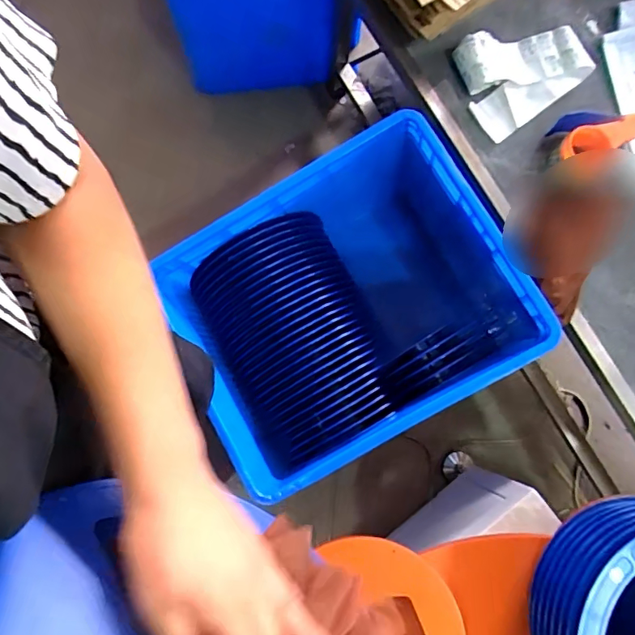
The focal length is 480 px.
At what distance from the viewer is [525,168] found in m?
0.904

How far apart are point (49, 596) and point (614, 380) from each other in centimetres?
84.3

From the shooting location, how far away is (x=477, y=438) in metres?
1.202

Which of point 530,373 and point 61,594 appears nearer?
point 61,594

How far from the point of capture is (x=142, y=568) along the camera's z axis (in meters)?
0.266

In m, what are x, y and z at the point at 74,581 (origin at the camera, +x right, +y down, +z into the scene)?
(-0.148, 0.161, 0.291)

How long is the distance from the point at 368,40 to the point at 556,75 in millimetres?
431

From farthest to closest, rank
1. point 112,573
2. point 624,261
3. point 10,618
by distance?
point 624,261, point 112,573, point 10,618

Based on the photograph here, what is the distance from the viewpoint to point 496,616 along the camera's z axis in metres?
0.695

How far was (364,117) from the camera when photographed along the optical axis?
4.260 feet

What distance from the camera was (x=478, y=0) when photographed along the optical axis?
2.638 ft

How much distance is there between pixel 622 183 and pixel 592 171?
62mm

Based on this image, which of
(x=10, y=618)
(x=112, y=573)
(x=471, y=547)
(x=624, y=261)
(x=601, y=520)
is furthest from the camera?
(x=624, y=261)

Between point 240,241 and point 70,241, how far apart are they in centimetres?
64.0

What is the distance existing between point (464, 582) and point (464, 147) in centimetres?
73.3

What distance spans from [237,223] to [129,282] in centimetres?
60.2

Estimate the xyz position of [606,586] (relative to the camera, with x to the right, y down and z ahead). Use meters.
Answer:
(0.331, 0.309, 0.547)

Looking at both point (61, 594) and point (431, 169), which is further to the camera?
point (431, 169)

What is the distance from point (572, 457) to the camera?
1.157 metres

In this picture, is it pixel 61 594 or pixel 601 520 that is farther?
pixel 601 520

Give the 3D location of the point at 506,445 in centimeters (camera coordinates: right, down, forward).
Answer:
(47.1, 31.8, 119.0)

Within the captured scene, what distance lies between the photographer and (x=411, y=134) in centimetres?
84.0

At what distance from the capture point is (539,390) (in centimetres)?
115.4
